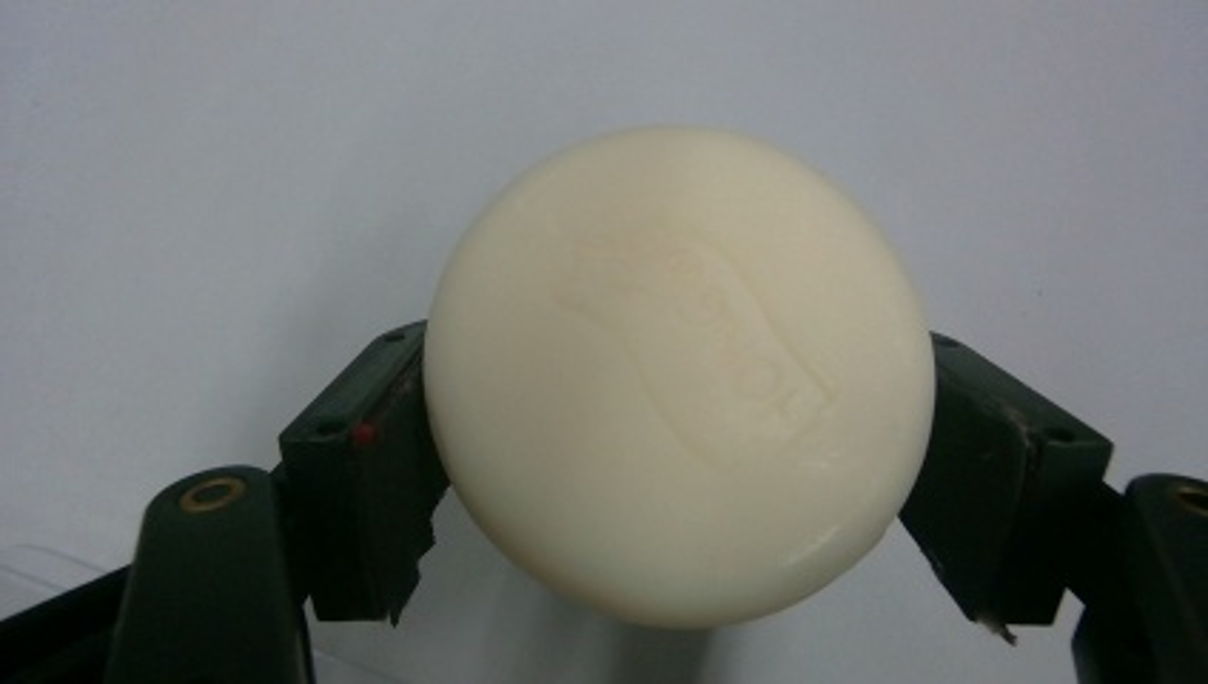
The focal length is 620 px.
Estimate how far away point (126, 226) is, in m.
0.155
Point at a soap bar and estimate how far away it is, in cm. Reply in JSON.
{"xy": [682, 369], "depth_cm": 6.9}
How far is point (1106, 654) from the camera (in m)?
0.063
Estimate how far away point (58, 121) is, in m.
0.164
